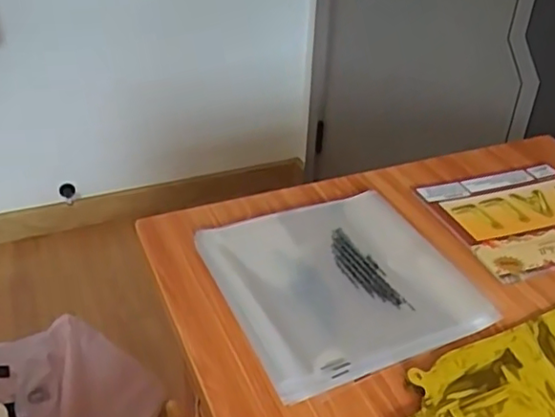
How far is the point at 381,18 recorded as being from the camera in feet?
5.219

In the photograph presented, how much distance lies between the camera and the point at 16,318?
5.730 feet

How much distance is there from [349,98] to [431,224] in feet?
3.797

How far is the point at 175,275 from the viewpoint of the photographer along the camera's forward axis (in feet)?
1.874

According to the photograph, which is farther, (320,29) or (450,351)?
(320,29)

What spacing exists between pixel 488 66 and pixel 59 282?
1294 millimetres

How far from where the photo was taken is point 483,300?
53.5 cm

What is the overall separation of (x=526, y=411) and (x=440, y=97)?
129.2 cm

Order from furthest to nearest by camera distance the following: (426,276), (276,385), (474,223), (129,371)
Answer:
1. (129,371)
2. (474,223)
3. (426,276)
4. (276,385)

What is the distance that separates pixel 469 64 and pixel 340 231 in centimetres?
111.6

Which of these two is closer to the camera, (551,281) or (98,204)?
(551,281)

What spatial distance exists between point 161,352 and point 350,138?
2.565 ft

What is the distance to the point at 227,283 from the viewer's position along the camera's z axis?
556 mm

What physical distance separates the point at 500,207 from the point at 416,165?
115mm

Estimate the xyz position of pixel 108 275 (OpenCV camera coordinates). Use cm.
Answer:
(-47.1, 18.8, 175.8)

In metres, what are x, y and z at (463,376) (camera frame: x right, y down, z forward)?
(0.142, 0.128, 0.468)

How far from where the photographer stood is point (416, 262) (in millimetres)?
572

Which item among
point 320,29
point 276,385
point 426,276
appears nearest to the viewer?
point 276,385

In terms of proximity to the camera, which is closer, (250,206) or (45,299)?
(250,206)

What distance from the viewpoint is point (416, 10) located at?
1558 mm

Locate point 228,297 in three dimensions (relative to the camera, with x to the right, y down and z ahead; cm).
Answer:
(-4.2, 7.8, 54.3)

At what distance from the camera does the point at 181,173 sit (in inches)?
81.52

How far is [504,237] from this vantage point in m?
0.618
